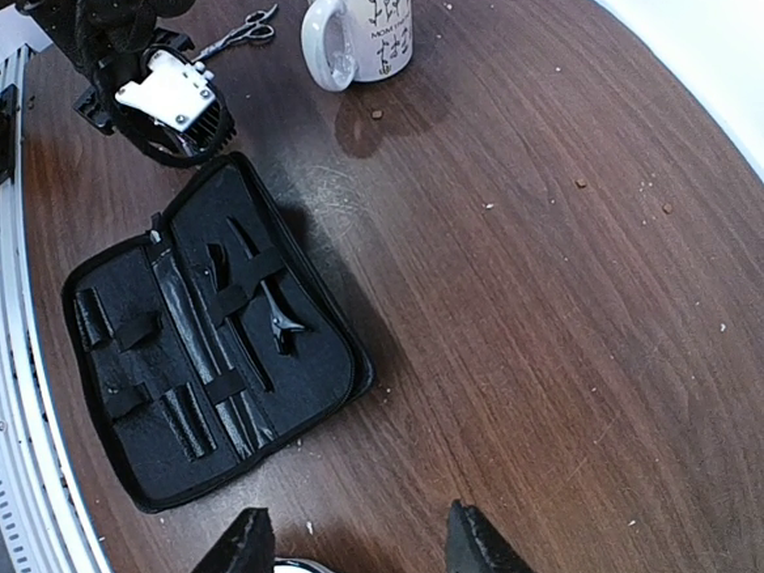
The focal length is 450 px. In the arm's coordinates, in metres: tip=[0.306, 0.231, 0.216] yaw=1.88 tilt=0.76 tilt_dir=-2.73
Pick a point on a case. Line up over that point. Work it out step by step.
Case: at (216, 346)
Where the gripper would land: (389, 471)
Error right in the image ~ -0.124 m
Error up in the image ~ 0.090 m
Image right, in the arm's axes = (cos(yaw), sin(yaw)) = (cos(1.88), sin(1.88)) = (-0.304, 0.953)
Image up, in the arm's axes = (-sin(yaw), cos(yaw)) = (-0.953, -0.304)
Move = error right * image right + error up * image up = -0.124 * (-0.304, 0.953) + 0.090 * (-0.953, -0.304) = (-0.048, -0.146) m
Target = tip + move = (0.306, 0.231) + (-0.048, -0.146) = (0.258, 0.085) m
Distance to move = sqrt((-0.048)**2 + (-0.146)**2) = 0.154 m
Already lined up (within 0.02 m)? 0.154 >= 0.02, so no
